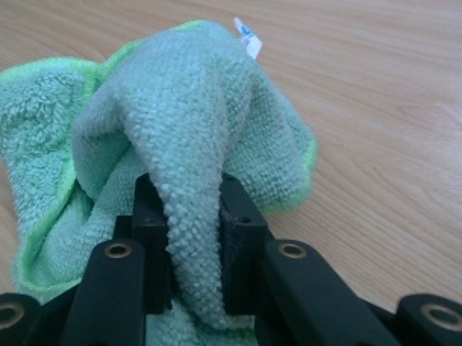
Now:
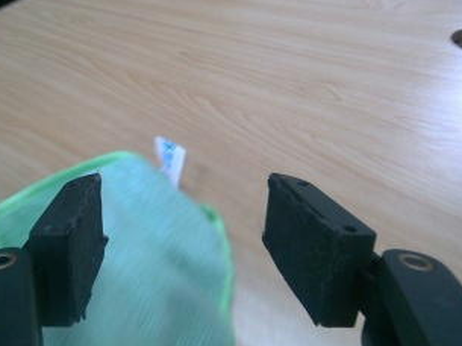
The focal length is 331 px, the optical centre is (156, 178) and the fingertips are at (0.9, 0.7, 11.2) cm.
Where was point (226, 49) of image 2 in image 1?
[284, 43]
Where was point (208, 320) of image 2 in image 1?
out of view
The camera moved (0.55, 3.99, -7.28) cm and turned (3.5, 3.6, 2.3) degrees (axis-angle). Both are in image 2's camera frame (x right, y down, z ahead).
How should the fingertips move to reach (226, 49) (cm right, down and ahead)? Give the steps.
In image 1: (284, 43)
Lens distortion: small
Corrected for the turn = (284, 43) rotated by (-3.5, -3.6, -2.3) degrees = (253, 64)
Parallax in x = 253 - 226 = 27 px
Pixels from centre = 253 - 156 = 97 px
Depth = (focal length * move right - pixels from centre * move ahead) / parallax = (331 * 0.55 - 97 * (-7.28)) / 27 = (182.05 - (-706.16)) / 27 = 888.21 / 27 = 32.9 cm
Right of the camera = (x - centre x) * depth / focal length = (226 - 156) * 32.9 / 331 = 7.0 cm
Down from the camera = (y - centre y) * depth / focal length = (49 - 178) * 32.9 / 331 = -12.8 cm
Offset = (right, down, depth) - fingertips = (7.0, -12.8, 32.9) - (0.9, 0.7, 11.2) = (6.1, -13.5, 21.7) cm
Between the fingers? no
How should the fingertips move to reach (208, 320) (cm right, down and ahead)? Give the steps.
In image 1: out of view, so can't triangulate
Estimated depth ≈ 14.7 cm
Right of the camera = (x - centre x) * depth / focal length = (208 - 156) * 14.7 / 331 = 2.3 cm
Down from the camera = (y - centre y) * depth / focal length = (320 - 178) * 14.7 / 331 = 6.3 cm
Offset = (right, down, depth) - fingertips = (2.3, 6.3, 14.7) - (0.9, 0.7, 11.2) = (1.4, 5.6, 3.5) cm
Between the fingers? no
